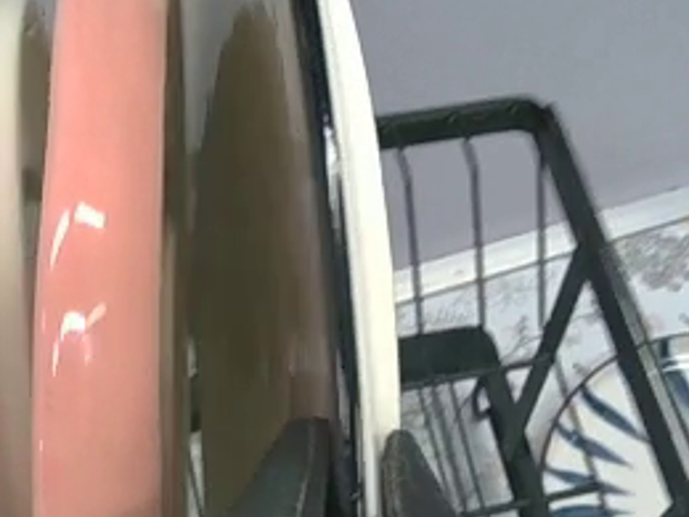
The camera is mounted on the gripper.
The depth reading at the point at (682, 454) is 30 cm.
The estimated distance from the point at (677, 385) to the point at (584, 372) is 5 cm.
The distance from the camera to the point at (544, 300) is 60 cm.
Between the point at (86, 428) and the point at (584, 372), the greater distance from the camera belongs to the point at (584, 372).
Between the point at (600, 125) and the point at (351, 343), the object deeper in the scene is the point at (600, 125).
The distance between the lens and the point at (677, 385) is 56 cm.
